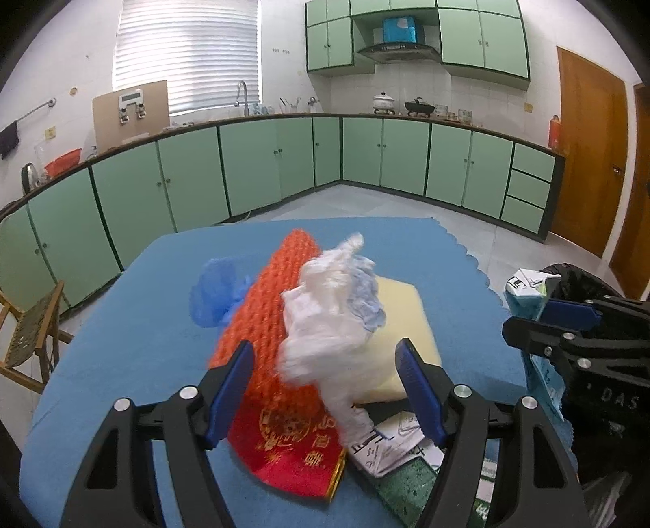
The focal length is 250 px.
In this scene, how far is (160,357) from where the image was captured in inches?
7.92

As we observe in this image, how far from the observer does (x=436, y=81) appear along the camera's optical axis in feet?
5.70

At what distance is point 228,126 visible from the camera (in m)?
1.37

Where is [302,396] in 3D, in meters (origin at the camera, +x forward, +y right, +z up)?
(0.132, -0.013, -0.069)

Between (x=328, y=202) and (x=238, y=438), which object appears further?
(x=328, y=202)

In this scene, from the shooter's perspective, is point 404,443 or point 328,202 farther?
point 328,202

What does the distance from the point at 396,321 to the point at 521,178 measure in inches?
81.56

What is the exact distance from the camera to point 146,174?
1.09 meters

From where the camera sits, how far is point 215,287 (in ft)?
0.52

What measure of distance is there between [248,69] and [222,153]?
1.14 meters

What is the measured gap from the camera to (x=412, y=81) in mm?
1892

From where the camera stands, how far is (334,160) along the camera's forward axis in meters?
2.35

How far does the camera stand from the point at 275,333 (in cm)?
13.6

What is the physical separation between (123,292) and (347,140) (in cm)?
247.1

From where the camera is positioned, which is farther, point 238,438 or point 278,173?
point 278,173

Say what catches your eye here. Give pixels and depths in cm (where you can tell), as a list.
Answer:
- yellow foam sheet (402,317): 17.1 cm
- red packet (292,446): 12.9 cm
- blue bag (215,292): 15.9 cm
- crumpled white plastic bag (328,308): 12.2 cm
- orange net (267,300)

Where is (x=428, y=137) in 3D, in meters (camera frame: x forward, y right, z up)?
(1.740, 0.878, 1.176)

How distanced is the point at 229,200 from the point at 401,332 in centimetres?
174.8
